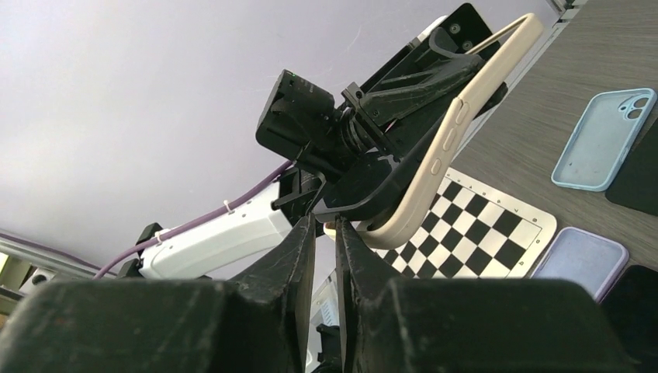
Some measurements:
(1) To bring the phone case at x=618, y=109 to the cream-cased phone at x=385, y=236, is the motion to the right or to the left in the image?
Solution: Left
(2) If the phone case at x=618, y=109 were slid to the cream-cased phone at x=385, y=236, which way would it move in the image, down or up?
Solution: Down
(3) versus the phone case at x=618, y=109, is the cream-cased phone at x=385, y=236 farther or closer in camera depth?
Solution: Closer
